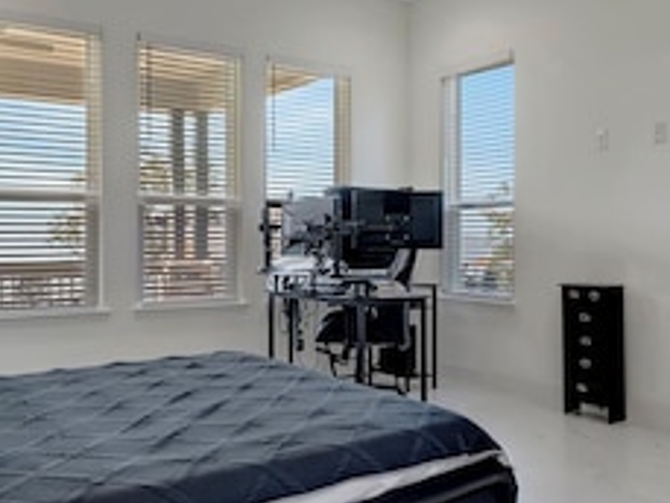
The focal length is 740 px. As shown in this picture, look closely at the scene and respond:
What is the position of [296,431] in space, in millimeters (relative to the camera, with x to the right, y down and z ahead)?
(-116, 588, 2437)

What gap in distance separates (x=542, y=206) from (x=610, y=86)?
0.93 metres

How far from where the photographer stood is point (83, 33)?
4798mm

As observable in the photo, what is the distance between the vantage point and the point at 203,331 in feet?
17.3

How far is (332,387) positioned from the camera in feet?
10.1

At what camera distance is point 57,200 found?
4.75m

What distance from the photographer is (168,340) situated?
5113mm

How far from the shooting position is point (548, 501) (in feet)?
10.4

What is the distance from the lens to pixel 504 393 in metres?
5.31

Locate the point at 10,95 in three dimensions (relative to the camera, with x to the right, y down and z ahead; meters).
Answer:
(-1.96, -0.96, 4.60)

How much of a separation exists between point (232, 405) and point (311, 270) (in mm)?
2469

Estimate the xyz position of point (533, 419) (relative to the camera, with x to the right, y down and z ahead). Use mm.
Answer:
(1252, 1045, 4545)

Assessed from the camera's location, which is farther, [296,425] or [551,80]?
[551,80]

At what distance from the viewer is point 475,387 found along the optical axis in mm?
5525

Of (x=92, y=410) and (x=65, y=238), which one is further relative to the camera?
(x=65, y=238)

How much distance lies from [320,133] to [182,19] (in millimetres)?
1347

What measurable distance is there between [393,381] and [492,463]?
305 cm

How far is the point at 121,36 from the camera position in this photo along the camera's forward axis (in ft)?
16.1

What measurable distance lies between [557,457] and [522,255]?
1822 millimetres

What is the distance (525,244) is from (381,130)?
1634 mm

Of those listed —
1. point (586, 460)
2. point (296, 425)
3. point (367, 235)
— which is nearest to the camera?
point (296, 425)

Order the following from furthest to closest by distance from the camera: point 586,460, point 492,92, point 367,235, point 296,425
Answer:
point 492,92, point 367,235, point 586,460, point 296,425

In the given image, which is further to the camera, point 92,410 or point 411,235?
point 411,235
